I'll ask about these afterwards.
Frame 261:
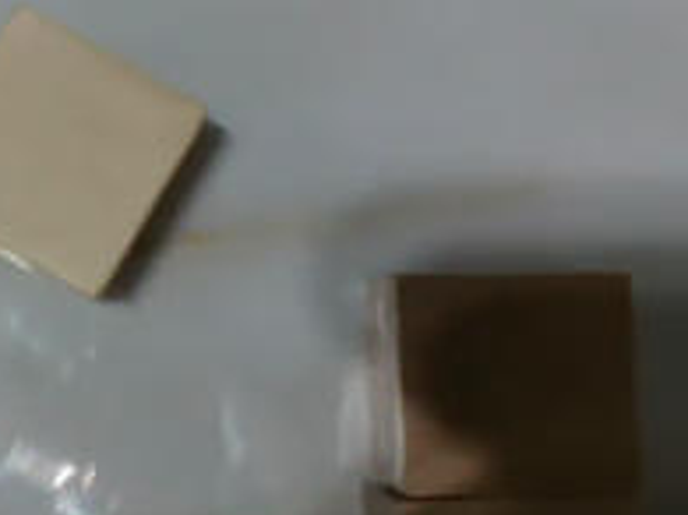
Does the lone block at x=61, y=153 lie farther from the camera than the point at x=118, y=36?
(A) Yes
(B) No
B
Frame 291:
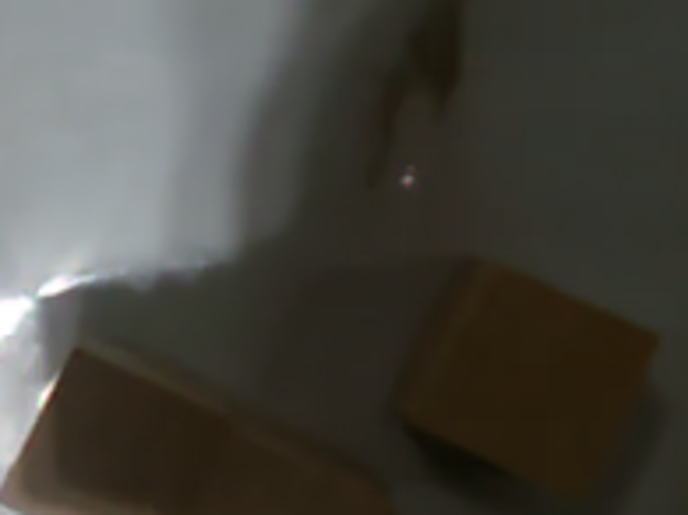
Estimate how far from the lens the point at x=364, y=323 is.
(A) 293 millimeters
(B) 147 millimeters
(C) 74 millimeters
A
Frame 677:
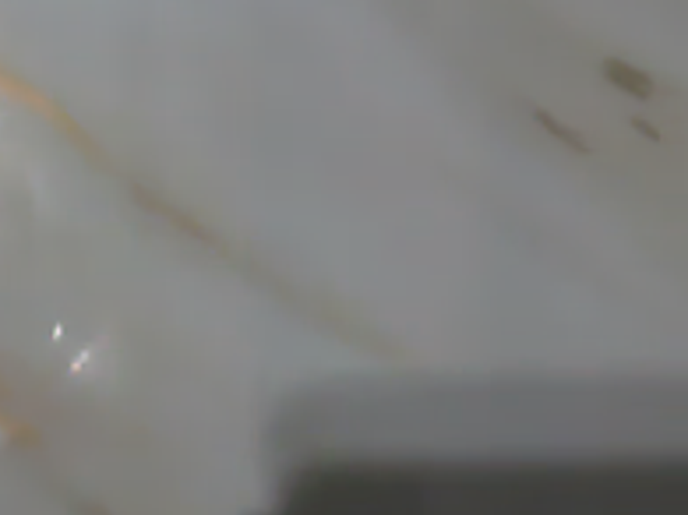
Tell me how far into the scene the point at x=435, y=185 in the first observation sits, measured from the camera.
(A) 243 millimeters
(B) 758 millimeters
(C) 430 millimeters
A
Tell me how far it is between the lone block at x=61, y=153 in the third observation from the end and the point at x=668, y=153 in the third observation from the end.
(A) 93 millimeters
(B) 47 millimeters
A
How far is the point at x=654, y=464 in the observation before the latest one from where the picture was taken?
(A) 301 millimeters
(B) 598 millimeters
A
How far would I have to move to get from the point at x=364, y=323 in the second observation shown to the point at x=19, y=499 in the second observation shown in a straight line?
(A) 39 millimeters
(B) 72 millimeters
B
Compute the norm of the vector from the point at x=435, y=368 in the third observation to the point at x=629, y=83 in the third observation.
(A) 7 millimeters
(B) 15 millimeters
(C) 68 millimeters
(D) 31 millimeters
C
